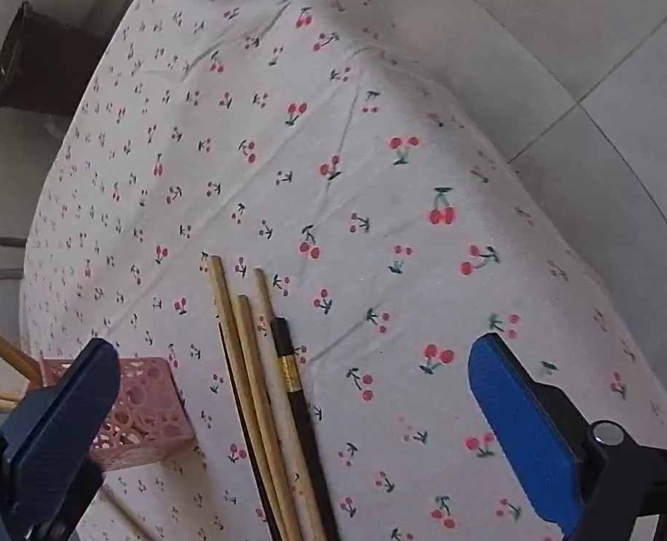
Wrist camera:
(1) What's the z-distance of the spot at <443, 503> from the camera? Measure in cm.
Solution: 18.5 cm
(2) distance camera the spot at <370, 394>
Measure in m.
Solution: 0.211 m
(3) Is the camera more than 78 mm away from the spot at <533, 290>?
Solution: Yes
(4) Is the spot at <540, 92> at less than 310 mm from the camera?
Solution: No
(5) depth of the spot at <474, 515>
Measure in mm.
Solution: 175 mm
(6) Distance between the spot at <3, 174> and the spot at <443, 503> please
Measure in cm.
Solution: 106.7 cm
